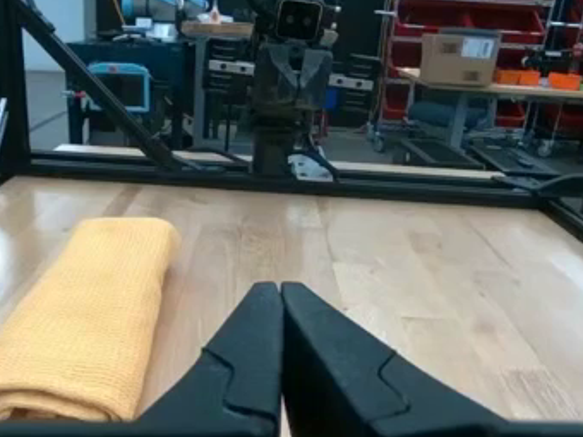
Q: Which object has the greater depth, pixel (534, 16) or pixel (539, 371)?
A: pixel (534, 16)
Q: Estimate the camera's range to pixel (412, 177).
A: 83.1 cm
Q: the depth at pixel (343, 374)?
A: 7.1 cm
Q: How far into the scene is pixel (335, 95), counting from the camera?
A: 61.0 cm
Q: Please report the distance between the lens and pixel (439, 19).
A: 386.7 cm
